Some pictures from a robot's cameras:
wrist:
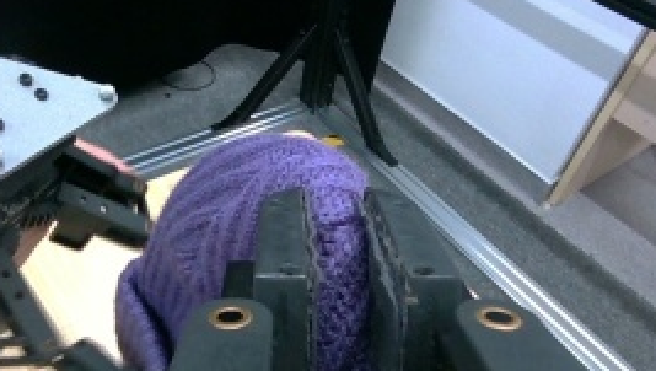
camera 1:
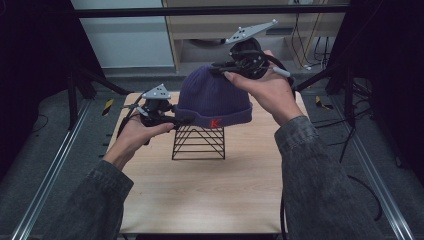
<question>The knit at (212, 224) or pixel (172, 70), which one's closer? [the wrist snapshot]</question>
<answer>the knit at (212, 224)</answer>
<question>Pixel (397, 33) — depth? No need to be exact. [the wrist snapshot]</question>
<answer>179 centimeters</answer>
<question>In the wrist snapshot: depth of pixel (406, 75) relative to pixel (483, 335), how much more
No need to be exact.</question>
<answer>176 centimeters</answer>
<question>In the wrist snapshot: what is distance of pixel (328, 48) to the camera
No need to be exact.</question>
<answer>159 centimeters</answer>
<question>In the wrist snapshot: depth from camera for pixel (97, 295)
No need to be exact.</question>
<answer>51 centimeters</answer>
